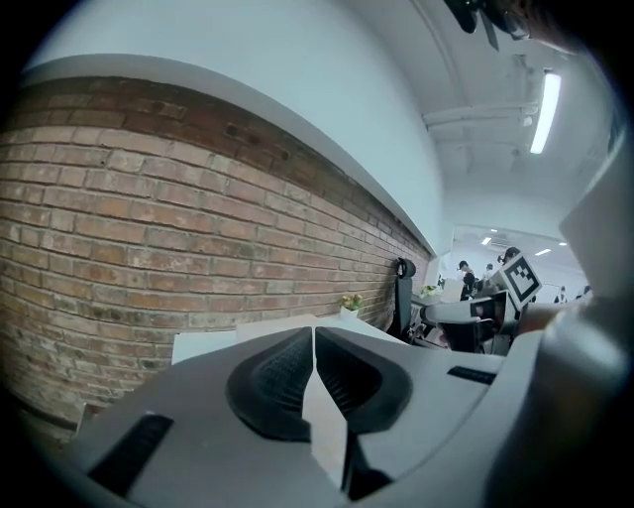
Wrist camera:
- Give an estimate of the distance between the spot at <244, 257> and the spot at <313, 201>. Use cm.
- Approximately 33.1 centimetres.
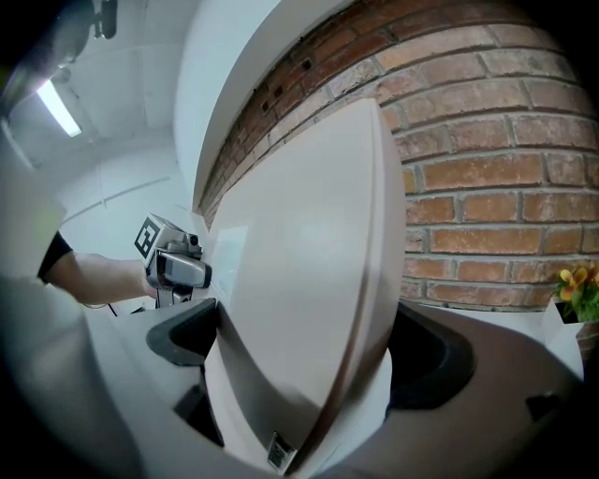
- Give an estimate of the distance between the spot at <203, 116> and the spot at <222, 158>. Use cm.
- Approximately 32.1 centimetres.
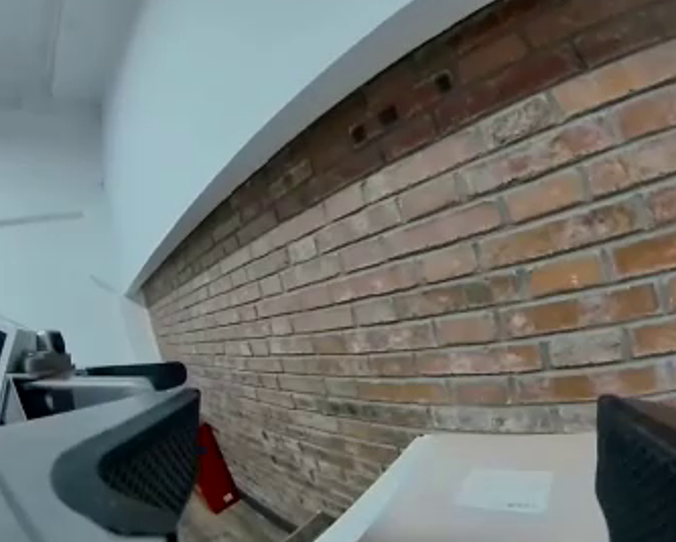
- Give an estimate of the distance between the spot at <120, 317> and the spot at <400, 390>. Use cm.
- Approximately 233.9 centimetres.
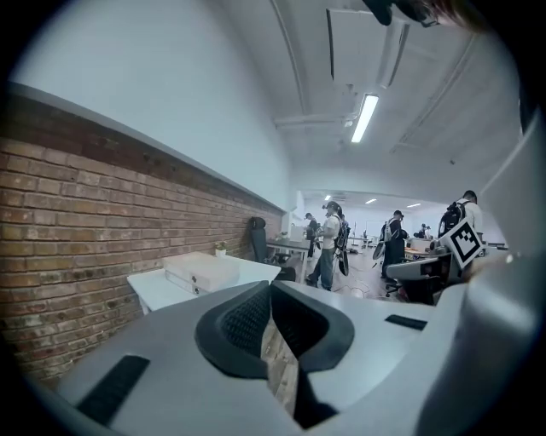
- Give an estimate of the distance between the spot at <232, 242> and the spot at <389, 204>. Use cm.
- Approximately 652.7 centimetres.
